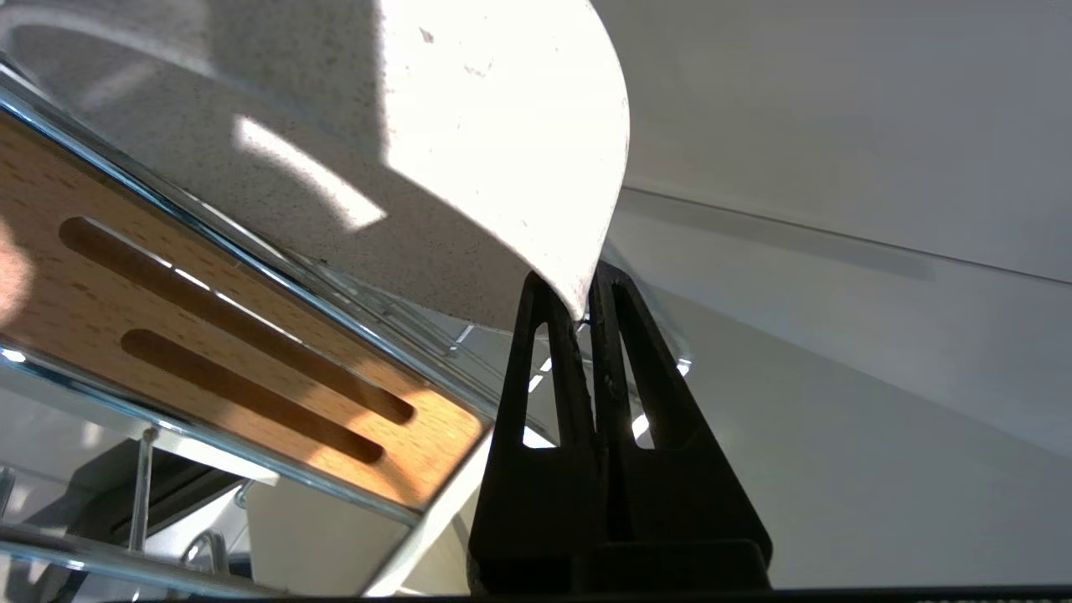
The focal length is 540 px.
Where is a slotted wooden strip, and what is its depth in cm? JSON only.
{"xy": [79, 304], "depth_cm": 13.5}
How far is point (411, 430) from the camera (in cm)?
19.4
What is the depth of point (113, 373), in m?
0.144
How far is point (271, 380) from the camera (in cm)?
16.5
